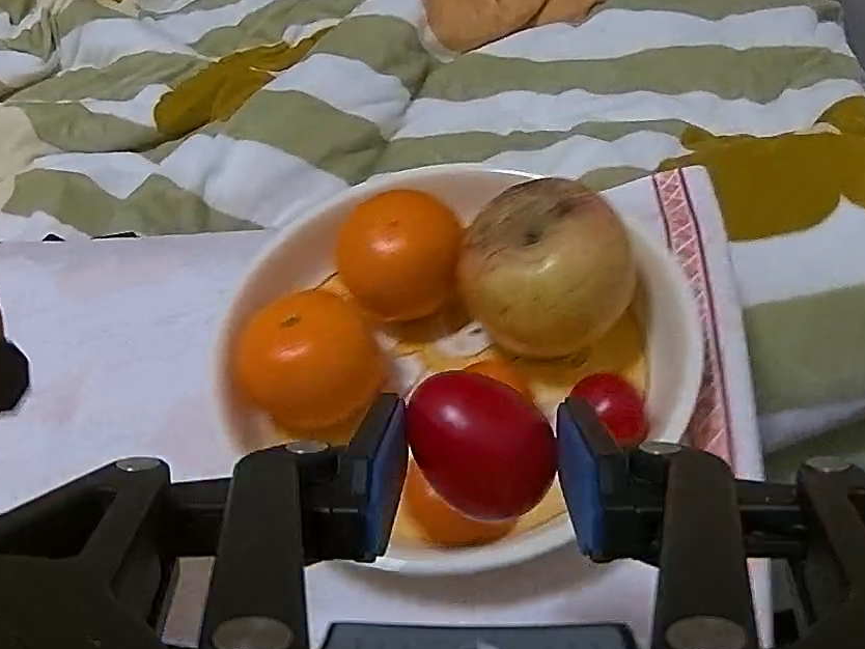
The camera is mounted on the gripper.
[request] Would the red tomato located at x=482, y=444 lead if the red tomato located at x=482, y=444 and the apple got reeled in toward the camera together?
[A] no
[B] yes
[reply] [B] yes
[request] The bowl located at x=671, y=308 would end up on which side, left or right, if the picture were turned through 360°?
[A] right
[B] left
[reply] [A] right
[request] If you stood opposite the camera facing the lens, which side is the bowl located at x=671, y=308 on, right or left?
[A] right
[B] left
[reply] [B] left
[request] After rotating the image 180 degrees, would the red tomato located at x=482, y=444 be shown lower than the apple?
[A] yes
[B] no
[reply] [B] no
